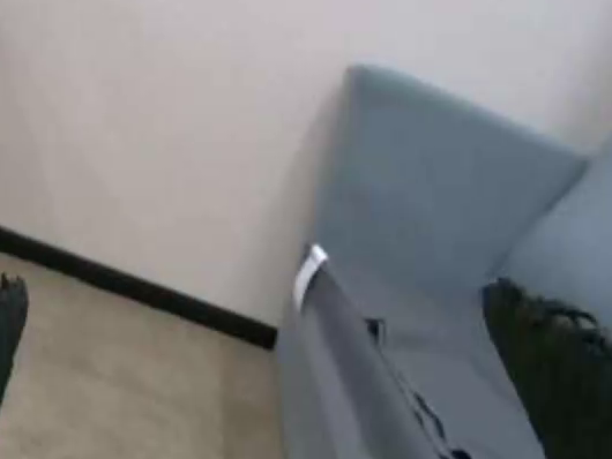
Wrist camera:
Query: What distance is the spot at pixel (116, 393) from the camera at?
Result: 3.3 feet
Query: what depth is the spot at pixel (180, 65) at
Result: 4.2 feet
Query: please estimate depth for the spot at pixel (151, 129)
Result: 4.3 feet
